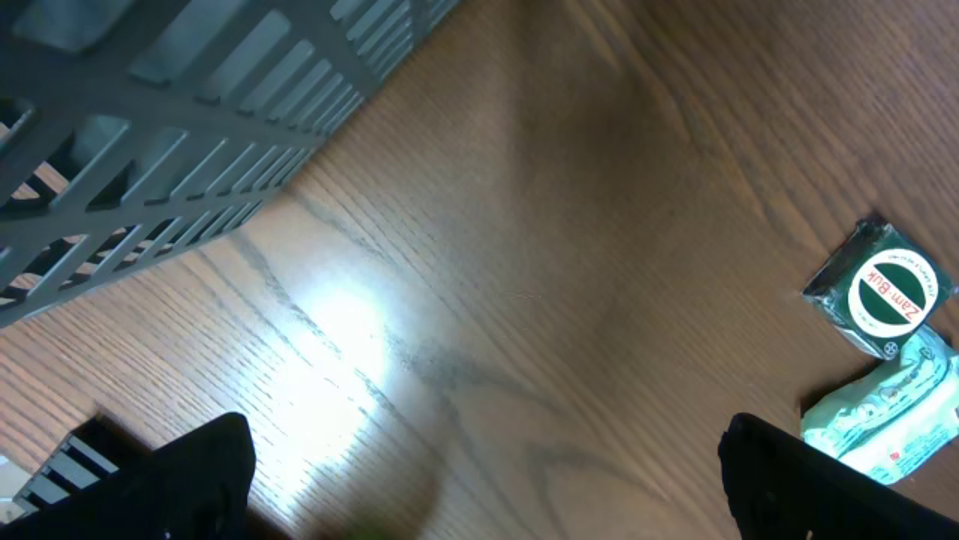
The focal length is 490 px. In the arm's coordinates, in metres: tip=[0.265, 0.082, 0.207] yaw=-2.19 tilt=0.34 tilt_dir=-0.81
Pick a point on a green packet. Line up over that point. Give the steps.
Green packet: pixel (880, 285)
Going straight down, the gripper lands at: (459, 283)
Gap right in the image ≈ 0.259 m
Gap up in the image ≈ 0.004 m
Image right, in the arm's axes = (cos(yaw), sin(yaw)) = (cos(-2.19), sin(-2.19)) = (-0.580, -0.814)
Image up, in the arm's axes = (-sin(yaw), cos(yaw)) = (0.814, -0.580)
Move = gap right × image right + gap up × image up = 0.259 × (-0.580, -0.814) + 0.004 × (0.814, -0.580) = (-0.147, -0.213) m
Goal = tip + move = (0.265, 0.082) + (-0.147, -0.213) = (0.118, -0.131) m
Distance to move = √((-0.147)² + (-0.213)²) = 0.259 m
Already lined up (within 0.02 m)? 0.259 ≥ 0.02, so no
